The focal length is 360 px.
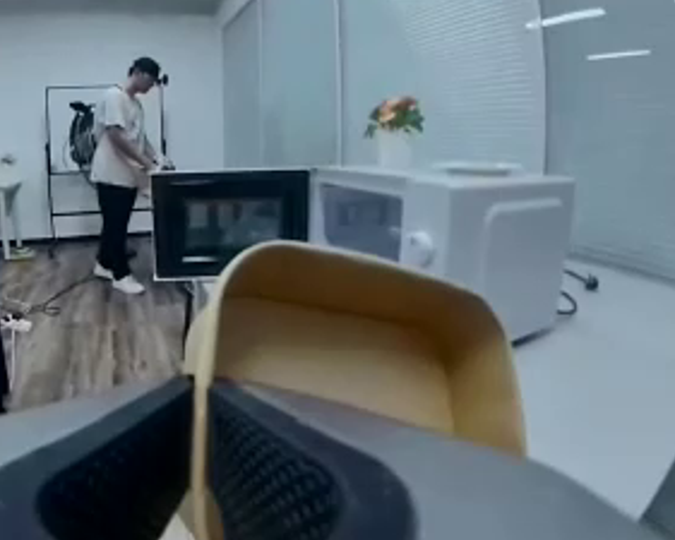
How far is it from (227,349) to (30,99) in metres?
3.964

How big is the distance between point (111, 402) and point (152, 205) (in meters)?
0.688

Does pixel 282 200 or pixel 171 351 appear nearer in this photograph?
pixel 282 200

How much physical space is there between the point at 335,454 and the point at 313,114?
2255 mm

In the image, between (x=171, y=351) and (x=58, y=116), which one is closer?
(x=171, y=351)

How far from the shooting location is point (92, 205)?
120.46 inches

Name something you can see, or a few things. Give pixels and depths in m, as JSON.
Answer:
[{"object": "food container", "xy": [361, 346], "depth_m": 0.183}]

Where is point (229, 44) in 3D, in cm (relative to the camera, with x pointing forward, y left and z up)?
(301.9, 95.4, 222.7)

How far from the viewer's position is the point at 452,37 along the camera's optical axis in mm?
1253

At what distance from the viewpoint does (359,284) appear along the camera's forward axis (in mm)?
165

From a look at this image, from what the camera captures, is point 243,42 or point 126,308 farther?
point 243,42

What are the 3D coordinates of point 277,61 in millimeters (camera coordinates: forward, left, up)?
(2346, 363, 1511)

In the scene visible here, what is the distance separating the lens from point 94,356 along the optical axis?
1.585m

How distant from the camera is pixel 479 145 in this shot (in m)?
1.294

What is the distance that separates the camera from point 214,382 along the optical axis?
10.8cm

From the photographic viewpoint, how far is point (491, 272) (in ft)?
1.656

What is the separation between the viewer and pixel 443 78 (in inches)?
52.72

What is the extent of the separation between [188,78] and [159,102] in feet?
1.511
